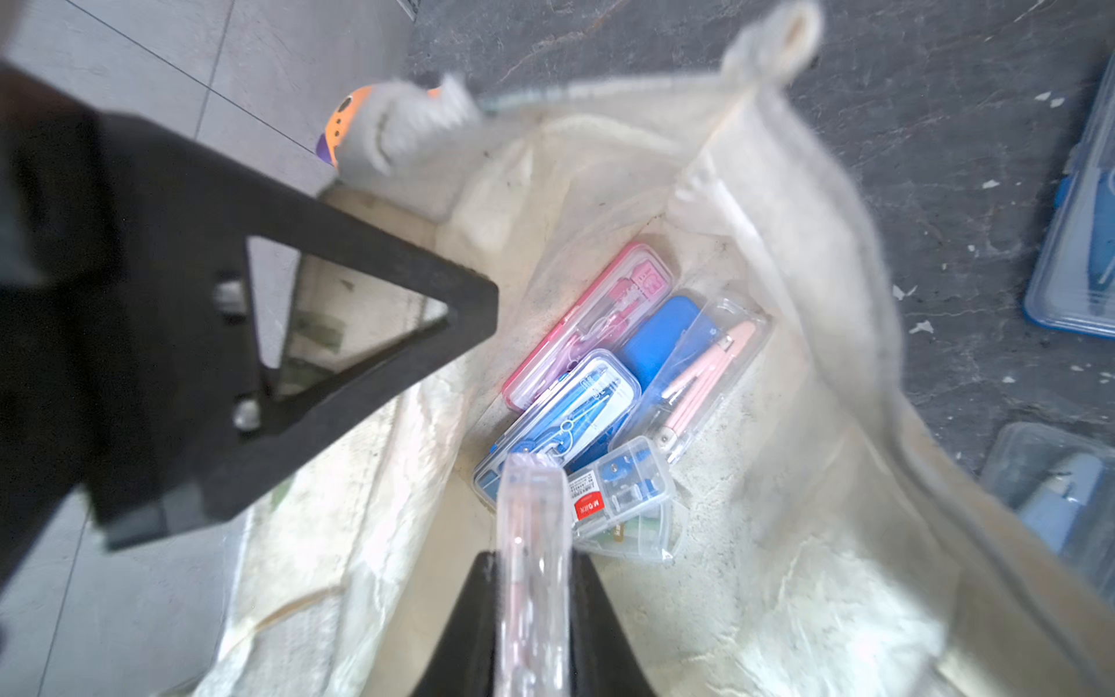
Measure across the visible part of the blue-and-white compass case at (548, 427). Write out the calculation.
Actual span ≈ 4.9 cm
Endpoints: (530, 406), (574, 457)
Span in pixels = √((574 - 530)² + (457 - 406)²) = 67 px
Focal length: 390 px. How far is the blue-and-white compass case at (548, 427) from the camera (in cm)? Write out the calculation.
Depth = focal length × actual span / span in pixels = 390 × 4.9 / 67 = 28.5 cm
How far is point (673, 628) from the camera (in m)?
0.26
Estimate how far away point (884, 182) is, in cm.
26.9
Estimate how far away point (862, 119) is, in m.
0.28
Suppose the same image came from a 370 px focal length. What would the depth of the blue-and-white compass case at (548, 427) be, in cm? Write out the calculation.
Depth = focal length × actual span / span in pixels = 370 × 4.9 / 67 = 27.1 cm
